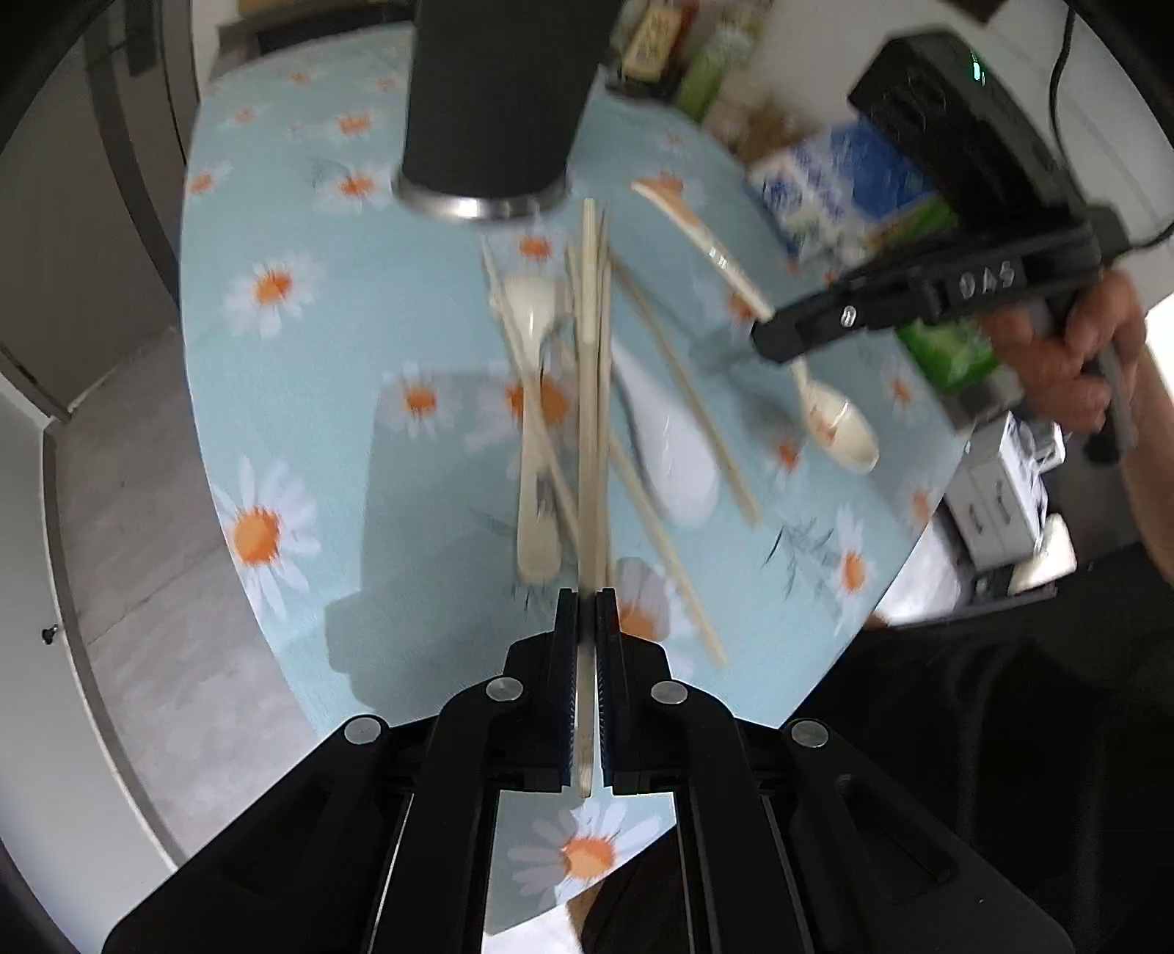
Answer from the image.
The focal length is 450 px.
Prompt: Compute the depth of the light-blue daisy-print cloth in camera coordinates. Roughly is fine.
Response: The range from the camera to the light-blue daisy-print cloth is 17 centimetres.

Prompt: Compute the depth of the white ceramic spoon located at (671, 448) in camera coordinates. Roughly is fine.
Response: The range from the camera to the white ceramic spoon located at (671, 448) is 19 centimetres.

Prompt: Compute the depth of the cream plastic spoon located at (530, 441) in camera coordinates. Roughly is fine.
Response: The range from the camera to the cream plastic spoon located at (530, 441) is 19 centimetres.

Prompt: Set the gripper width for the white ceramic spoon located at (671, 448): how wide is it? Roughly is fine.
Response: The real width of the white ceramic spoon located at (671, 448) is roughly 3 centimetres.

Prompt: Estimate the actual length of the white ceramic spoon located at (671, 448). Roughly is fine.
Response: Measured along its longest side, the white ceramic spoon located at (671, 448) is about 8 centimetres.

